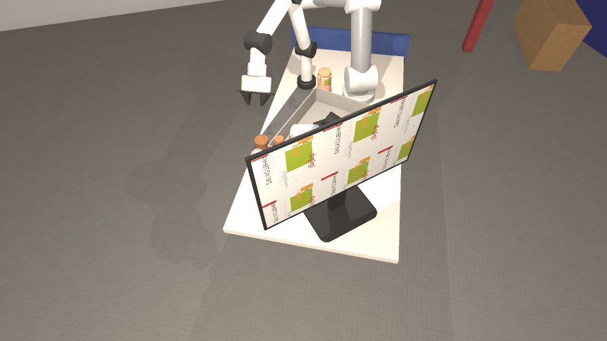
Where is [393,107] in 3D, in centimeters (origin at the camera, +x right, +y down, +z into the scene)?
(22.7, -15.9, 80.0)

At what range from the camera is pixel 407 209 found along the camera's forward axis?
7.019ft

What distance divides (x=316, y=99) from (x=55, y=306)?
73.63 inches

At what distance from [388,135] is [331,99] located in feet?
1.79

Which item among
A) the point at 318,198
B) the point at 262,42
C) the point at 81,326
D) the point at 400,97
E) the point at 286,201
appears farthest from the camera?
the point at 81,326

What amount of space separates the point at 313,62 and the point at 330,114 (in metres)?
0.53

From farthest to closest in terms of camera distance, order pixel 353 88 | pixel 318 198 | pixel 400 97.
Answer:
pixel 353 88
pixel 318 198
pixel 400 97

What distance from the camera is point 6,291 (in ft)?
6.14

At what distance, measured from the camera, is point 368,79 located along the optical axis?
1.32 meters

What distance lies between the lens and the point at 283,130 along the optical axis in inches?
49.00

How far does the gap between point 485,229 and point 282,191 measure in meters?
1.75

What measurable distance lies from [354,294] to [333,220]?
95.1cm

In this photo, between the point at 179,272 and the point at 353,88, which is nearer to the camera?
the point at 353,88

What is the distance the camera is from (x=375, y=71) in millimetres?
1323

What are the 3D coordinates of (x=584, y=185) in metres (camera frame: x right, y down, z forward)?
(1.955, 0.106, 2.217)

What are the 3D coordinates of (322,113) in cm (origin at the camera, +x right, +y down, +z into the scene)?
(8.3, -24.7, 137.8)

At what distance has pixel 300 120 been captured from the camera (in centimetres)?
135.3

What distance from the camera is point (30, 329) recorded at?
1.74m

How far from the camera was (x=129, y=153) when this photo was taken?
2.50 meters

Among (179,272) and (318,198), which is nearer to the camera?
(318,198)

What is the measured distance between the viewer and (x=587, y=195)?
7.111 feet

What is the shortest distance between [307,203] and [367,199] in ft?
0.87

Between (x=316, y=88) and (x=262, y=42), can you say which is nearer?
(x=262, y=42)
